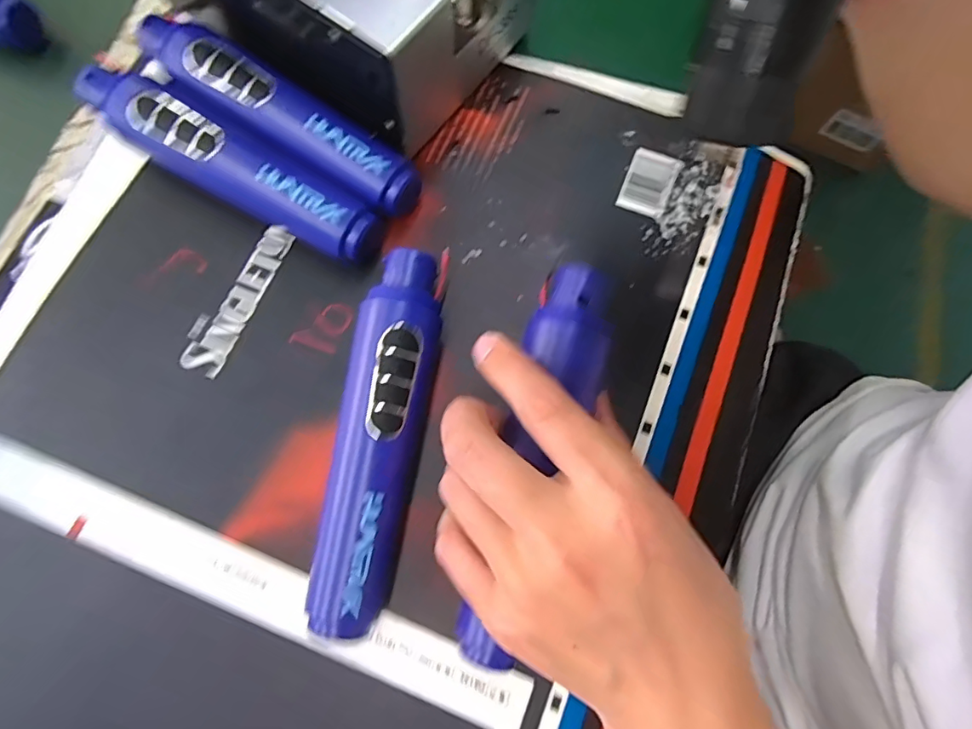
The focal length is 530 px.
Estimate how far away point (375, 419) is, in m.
0.23
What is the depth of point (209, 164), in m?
0.26
